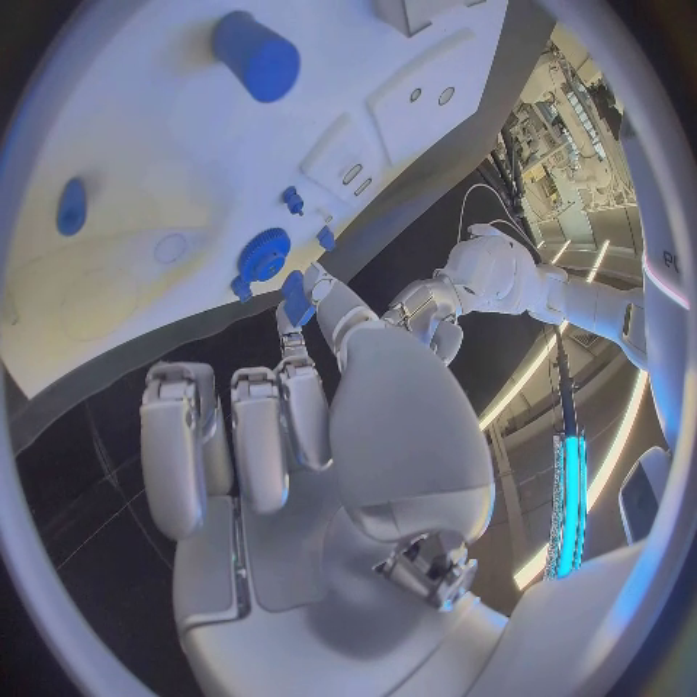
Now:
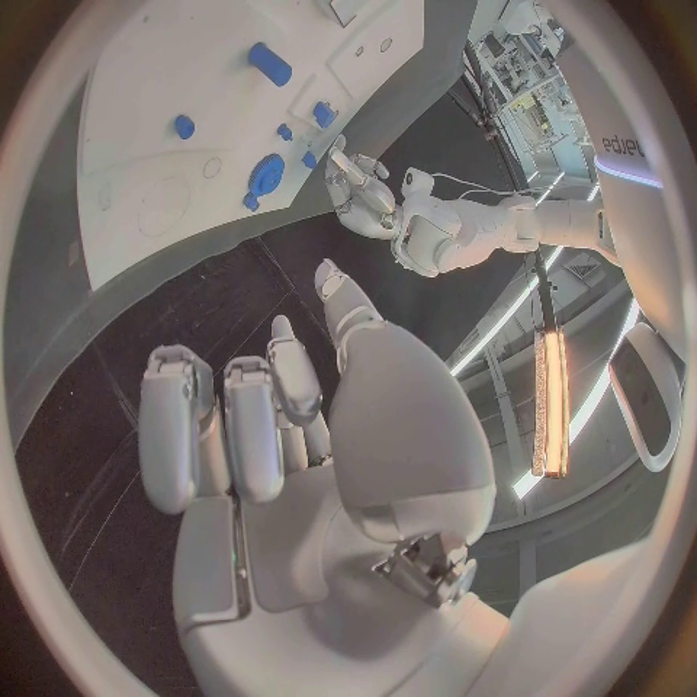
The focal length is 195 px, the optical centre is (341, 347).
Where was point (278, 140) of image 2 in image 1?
[282, 209]
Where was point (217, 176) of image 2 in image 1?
[181, 258]
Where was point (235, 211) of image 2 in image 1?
[220, 296]
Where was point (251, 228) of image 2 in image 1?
[245, 310]
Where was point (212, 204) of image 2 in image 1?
[181, 292]
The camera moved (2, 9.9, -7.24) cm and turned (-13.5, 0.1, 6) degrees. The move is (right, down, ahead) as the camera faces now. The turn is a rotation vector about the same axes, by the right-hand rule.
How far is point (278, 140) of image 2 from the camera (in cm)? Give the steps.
In image 1: (282, 209)
Lens distortion: too large to triangulate
Estimated depth ≈ 20.7 cm
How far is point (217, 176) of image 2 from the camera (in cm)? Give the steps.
In image 1: (181, 258)
Lens distortion: too large to triangulate
Estimated depth ≈ 17.4 cm
